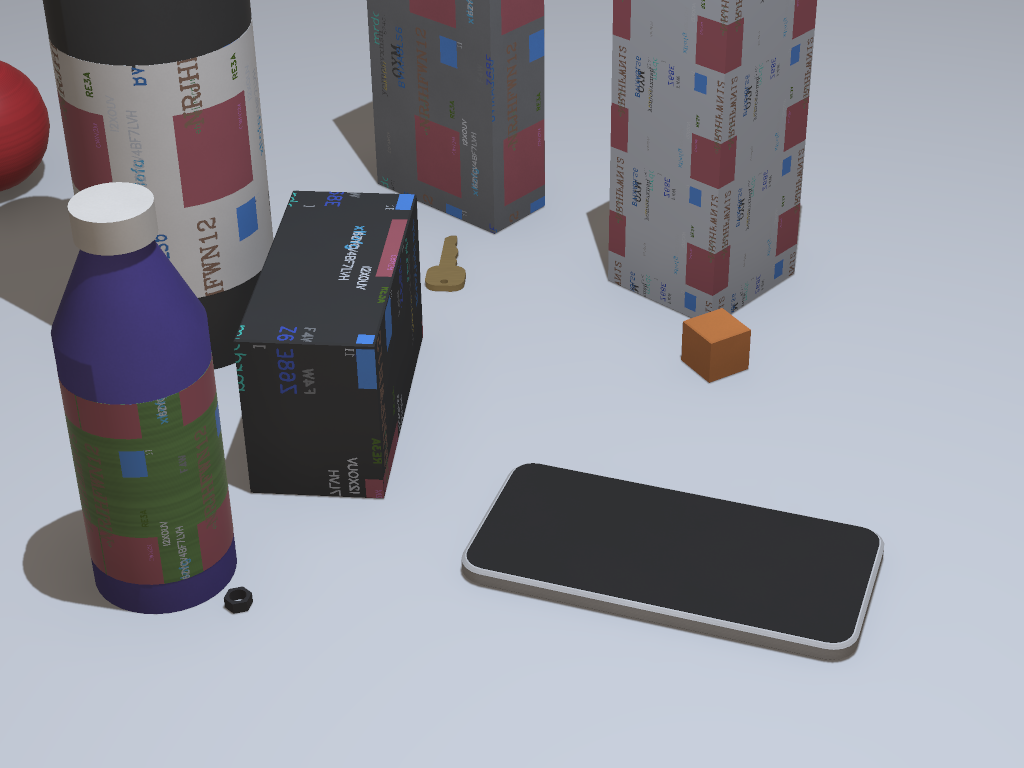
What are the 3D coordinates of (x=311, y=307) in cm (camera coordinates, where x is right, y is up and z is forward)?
(-8.2, 3.1, 76.6)

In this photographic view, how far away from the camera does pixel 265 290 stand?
77.8 centimetres

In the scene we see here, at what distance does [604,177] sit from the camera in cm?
102.3

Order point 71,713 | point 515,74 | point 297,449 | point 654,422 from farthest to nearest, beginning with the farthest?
1. point 515,74
2. point 654,422
3. point 297,449
4. point 71,713

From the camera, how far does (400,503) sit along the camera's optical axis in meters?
0.782

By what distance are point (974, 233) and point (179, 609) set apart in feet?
1.542

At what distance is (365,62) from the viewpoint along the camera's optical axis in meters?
1.153

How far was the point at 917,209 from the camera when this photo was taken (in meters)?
0.988

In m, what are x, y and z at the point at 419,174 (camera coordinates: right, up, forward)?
(-0.049, 0.111, 0.991)

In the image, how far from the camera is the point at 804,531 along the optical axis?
750mm

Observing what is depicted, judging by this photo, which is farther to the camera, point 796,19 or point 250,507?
point 796,19

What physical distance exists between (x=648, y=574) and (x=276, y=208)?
364mm

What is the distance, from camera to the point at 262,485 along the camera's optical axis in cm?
78.6

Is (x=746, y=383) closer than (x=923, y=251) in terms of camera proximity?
Yes

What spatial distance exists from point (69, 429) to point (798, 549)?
0.940 ft

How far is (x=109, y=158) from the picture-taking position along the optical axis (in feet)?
2.648

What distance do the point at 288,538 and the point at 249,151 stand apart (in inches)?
7.15
